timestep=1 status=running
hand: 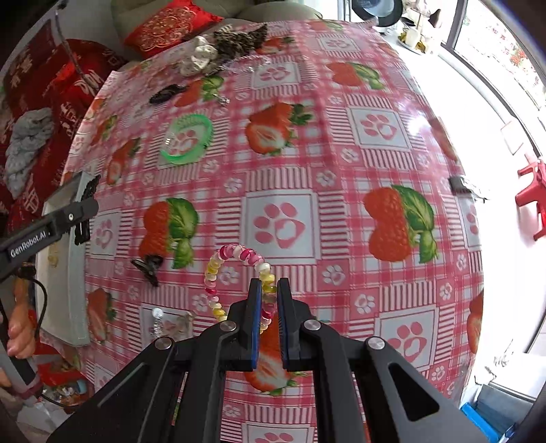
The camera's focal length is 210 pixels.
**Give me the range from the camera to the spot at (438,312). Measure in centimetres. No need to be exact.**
15 centimeters

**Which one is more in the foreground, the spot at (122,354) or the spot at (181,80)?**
the spot at (122,354)

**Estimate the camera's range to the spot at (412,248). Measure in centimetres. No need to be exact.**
17 centimeters

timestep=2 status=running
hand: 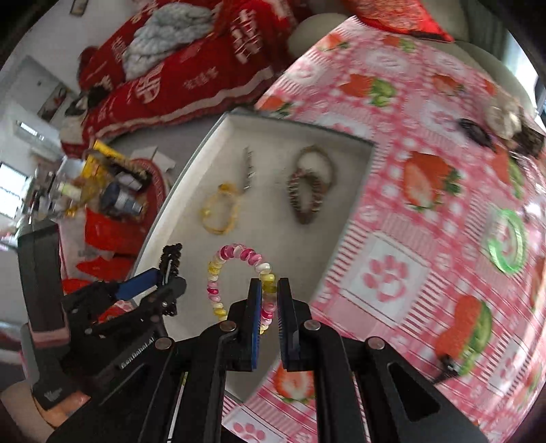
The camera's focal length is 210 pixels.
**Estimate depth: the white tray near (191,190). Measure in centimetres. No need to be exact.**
27 centimeters

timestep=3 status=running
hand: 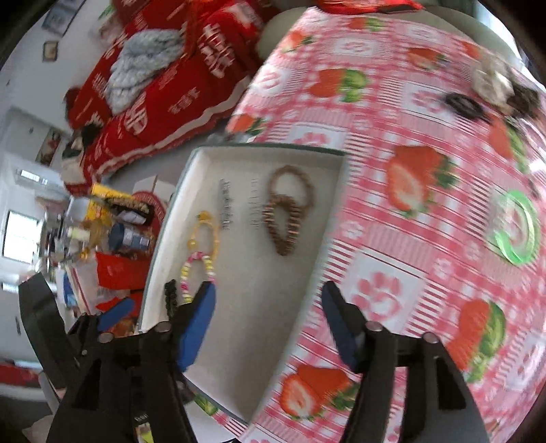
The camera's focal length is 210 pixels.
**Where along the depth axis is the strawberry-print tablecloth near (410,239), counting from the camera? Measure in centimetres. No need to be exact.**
16 centimeters

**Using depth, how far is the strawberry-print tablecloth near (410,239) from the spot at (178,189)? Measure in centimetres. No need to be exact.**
28 centimeters

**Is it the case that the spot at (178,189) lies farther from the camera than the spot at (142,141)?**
no

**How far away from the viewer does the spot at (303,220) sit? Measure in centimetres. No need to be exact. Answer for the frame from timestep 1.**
20 centimeters

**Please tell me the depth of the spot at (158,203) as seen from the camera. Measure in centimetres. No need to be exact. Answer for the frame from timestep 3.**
68 centimeters

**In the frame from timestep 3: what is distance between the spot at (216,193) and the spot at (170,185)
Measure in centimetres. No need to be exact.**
106 centimeters

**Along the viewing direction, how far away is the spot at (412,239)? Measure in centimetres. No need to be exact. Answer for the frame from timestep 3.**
16 centimeters

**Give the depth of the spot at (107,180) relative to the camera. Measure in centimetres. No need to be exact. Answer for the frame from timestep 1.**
27 centimeters

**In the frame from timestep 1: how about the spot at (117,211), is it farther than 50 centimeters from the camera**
no

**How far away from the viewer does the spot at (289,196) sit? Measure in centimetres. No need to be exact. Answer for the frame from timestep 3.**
22 centimeters

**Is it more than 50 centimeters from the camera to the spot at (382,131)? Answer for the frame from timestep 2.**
no

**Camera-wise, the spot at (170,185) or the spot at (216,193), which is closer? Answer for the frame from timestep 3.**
the spot at (216,193)

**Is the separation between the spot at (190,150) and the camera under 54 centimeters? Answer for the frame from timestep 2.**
no

